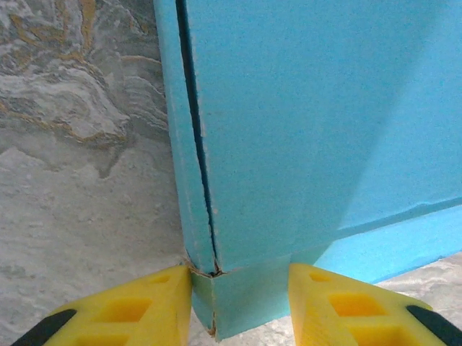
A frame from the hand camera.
To center the box located at <303, 130> on the tool axis, the gripper moves 1 inch right and 2 inches up.
The distance between the lens and the box located at <303, 130> is 4 inches.
